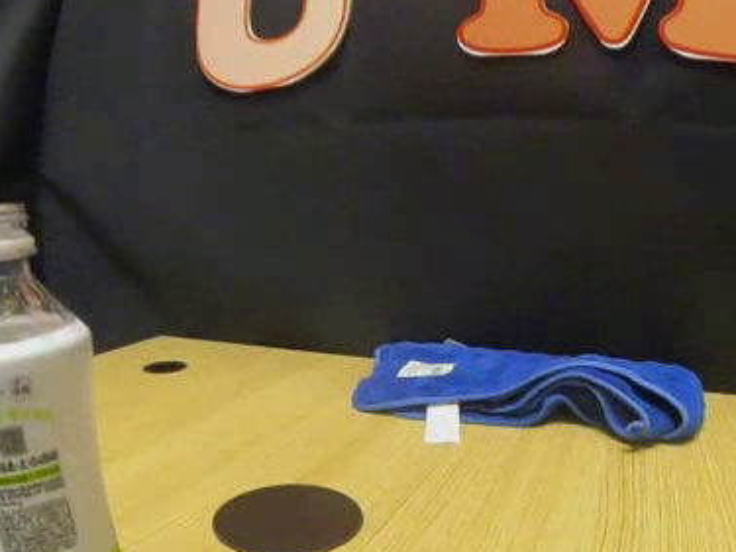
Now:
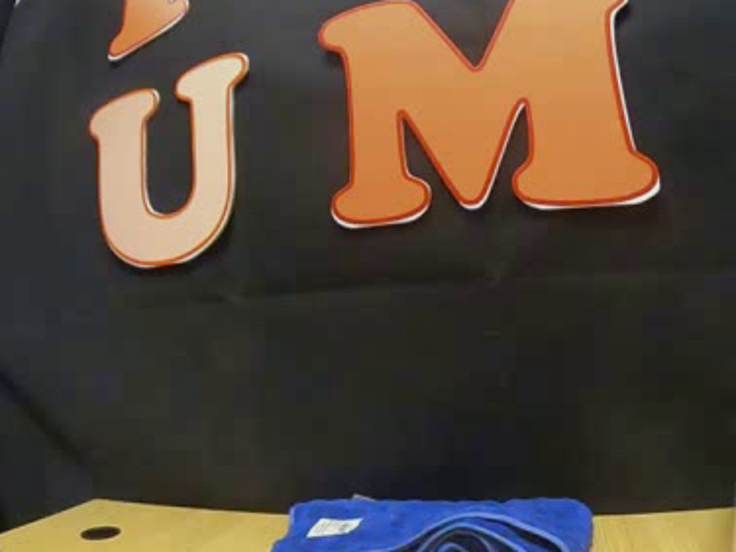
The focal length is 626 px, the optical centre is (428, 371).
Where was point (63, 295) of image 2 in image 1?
[148, 121]
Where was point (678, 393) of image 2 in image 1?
out of view
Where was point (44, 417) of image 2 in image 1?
[114, 247]
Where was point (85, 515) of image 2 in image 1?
[150, 350]
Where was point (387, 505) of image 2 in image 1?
[483, 353]
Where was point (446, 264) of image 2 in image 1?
[579, 103]
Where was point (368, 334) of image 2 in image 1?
[487, 172]
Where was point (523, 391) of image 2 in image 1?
[649, 248]
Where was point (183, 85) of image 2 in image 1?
out of view
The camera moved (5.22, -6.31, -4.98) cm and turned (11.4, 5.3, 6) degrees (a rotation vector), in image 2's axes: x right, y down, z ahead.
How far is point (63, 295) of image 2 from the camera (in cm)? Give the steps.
Match in image 1: (148, 121)
Lens distortion: too large to triangulate
Depth by eye ≈ 84.2 cm
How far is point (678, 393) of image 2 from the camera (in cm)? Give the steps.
Match in image 1: out of view, so can't triangulate
Depth by eye ≈ 61.1 cm
